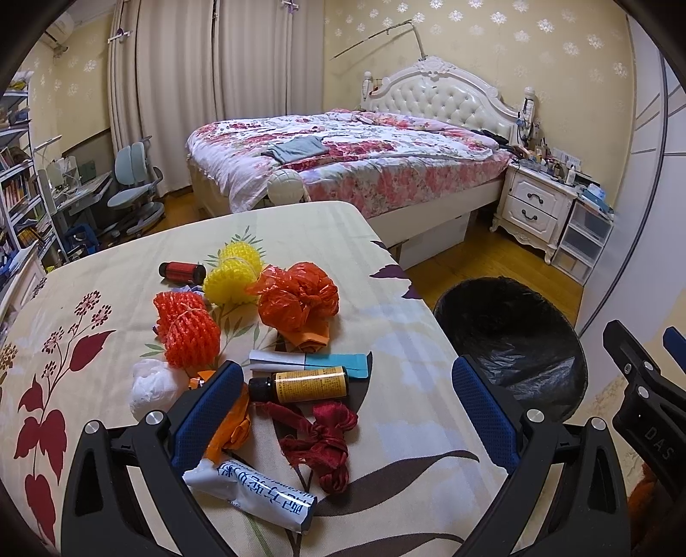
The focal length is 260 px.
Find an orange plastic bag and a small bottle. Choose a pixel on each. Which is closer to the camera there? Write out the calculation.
Orange plastic bag: pixel (301, 292), depth ≈ 20.8 cm
Small bottle: pixel (284, 387), depth ≈ 16.6 cm
Comparison: 16.6 < 20.8
Closer: small bottle
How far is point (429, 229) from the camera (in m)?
1.197
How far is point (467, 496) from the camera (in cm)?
12.4
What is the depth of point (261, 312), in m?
0.197
